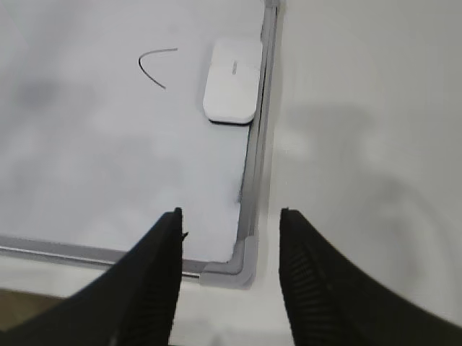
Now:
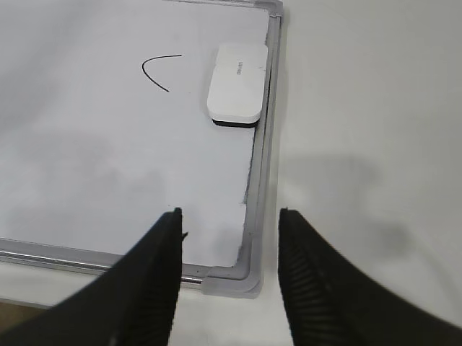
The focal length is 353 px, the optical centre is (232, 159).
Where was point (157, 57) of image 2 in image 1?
[153, 51]
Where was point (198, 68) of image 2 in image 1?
[194, 64]
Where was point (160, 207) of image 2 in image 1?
[160, 205]
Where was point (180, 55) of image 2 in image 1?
[176, 48]
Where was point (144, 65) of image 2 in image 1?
[140, 60]
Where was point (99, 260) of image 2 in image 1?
[102, 256]
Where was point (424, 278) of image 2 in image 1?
[401, 270]
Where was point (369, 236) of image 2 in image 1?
[353, 232]
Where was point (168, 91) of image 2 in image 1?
[165, 87]
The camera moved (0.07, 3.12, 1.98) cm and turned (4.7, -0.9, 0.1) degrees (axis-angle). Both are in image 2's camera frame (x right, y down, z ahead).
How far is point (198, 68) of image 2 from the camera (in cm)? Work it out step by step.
In image 1: (194, 64)
Lens distortion: small
With the camera's turn undone = (194, 64) rotated by (-4.7, 0.9, -0.1) degrees = (200, 95)
Parallax in y = 95 - 68 = 27 px
Pixels from centre = 95 - 159 = -64 px
Depth = (focal length * move down - pixels from centre * move ahead) / parallax = (353 * 3.12 - (-64) * 1.98) / 27 = (1101.36 - (-126.72)) / 27 = 1228.08 / 27 = 45.5 cm
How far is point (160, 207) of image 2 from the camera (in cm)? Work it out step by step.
In image 1: (160, 205)
Lens distortion: small
With the camera's turn undone = (160, 205) rotated by (-4.7, 0.9, -0.1) degrees = (165, 235)
Parallax in y = 235 - 207 = 28 px
Pixels from centre = 235 - 159 = 76 px
Depth = (focal length * move down - pixels from centre * move ahead) / parallax = (353 * 3.12 - 76 * 1.98) / 28 = (1101.36 - 150.48) / 28 = 950.88 / 28 = 34.0 cm
